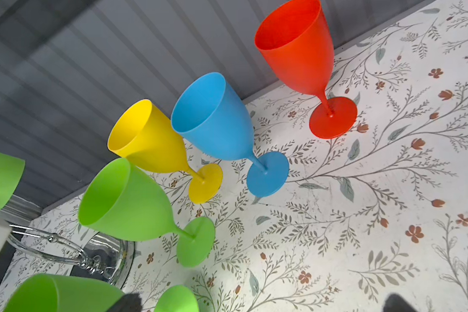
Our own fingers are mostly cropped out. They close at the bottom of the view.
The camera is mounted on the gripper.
how far in front of the tool tip is the blue plastic goblet at pixel (210, 120), along the approach
(in cm) Return JSON. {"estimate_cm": 22.2}
how far in front of the tool tip is the yellow plastic goblet at pixel (143, 139), along the approach
(in cm) Return JSON. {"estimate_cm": 27.3}
how far in front of the tool tip is the red plastic goblet at pixel (302, 66), along the approach
(in cm) Return JSON. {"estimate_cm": 26.1}
